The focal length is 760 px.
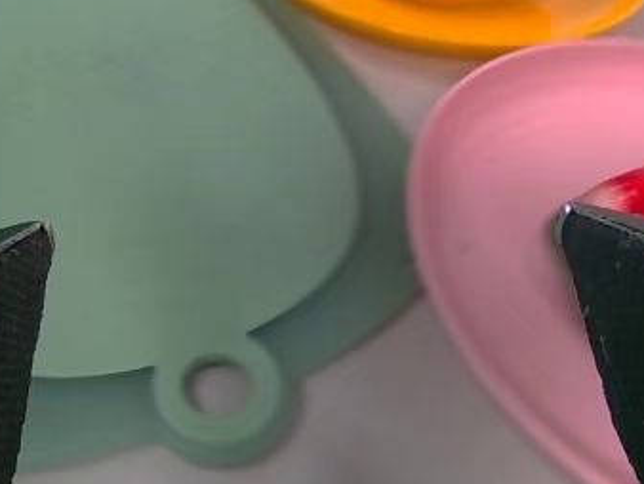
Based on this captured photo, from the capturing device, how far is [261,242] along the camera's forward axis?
23.6cm

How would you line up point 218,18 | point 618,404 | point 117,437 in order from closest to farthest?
point 618,404
point 117,437
point 218,18

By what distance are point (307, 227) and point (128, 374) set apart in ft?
0.242

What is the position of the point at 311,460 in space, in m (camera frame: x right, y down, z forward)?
(-0.003, 0.057, 0.200)

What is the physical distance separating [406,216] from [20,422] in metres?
0.181

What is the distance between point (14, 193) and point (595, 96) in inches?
8.16

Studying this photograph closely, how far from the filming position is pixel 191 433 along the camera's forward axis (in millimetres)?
193

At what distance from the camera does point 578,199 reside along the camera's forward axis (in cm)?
25.4

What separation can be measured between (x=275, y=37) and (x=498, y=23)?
93 millimetres

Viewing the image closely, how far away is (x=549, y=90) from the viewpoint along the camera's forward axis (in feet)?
0.906

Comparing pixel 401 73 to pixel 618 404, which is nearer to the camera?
pixel 618 404

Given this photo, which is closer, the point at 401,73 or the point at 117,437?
the point at 117,437

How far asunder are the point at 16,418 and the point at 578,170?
9.04 inches

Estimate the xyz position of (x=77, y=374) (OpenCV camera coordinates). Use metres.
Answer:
(-0.066, 0.036, 0.198)

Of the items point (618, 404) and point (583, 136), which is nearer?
point (618, 404)

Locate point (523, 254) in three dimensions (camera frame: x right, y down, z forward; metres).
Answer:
(0.062, 0.003, 0.245)

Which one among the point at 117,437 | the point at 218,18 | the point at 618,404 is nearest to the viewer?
the point at 618,404

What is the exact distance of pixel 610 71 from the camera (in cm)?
28.1

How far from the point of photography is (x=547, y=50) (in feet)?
0.887

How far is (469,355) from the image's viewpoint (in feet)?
0.667

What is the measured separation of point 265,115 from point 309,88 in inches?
0.89

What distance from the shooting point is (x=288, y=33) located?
0.302 meters

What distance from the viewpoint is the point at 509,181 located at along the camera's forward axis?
26.3 cm
